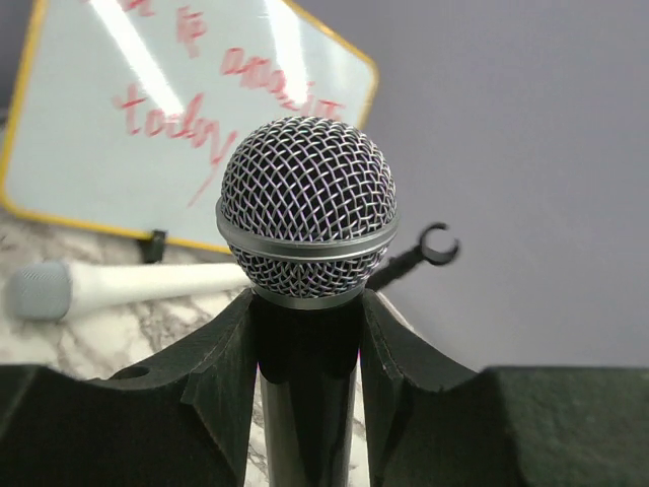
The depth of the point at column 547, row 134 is fifty-three centimetres.
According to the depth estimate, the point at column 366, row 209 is eleven centimetres from the camera.
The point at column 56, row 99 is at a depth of thirty-two centimetres.
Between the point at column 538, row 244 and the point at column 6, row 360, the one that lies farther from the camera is the point at column 538, row 244.
